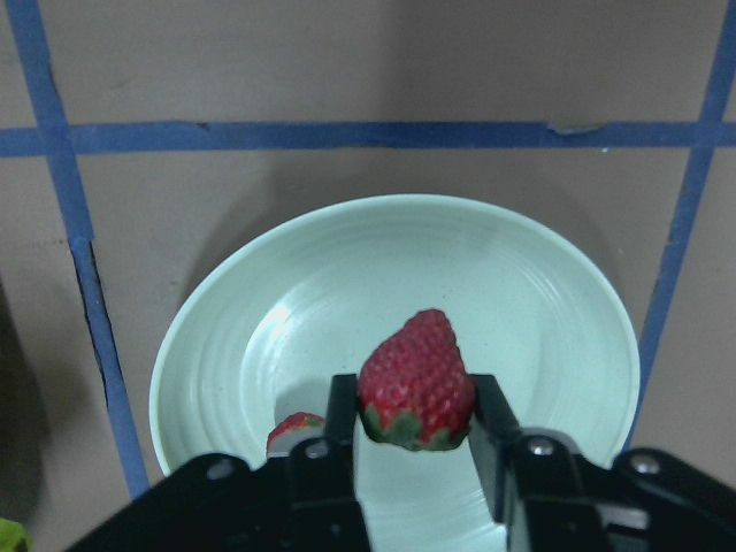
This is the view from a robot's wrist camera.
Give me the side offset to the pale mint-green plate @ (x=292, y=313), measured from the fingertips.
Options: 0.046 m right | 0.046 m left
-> 0.046 m left
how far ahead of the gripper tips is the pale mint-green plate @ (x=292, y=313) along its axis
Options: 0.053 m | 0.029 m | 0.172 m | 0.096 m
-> 0.053 m
